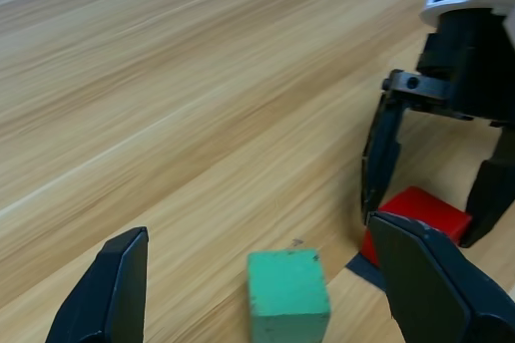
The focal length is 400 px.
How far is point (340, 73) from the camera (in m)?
0.41
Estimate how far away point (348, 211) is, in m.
0.29
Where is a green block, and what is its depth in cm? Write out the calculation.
Pixel: (287, 296)
Endpoints: (248, 300), (329, 296)
Size in the image = √((329 - 248)² + (300 - 296)²) = 81 px
True size ≈ 4.2 cm
Depth = focal length · true size / size in the image = 400 · 4.2 / 81 = 20.7 cm
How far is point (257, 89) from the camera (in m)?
0.40
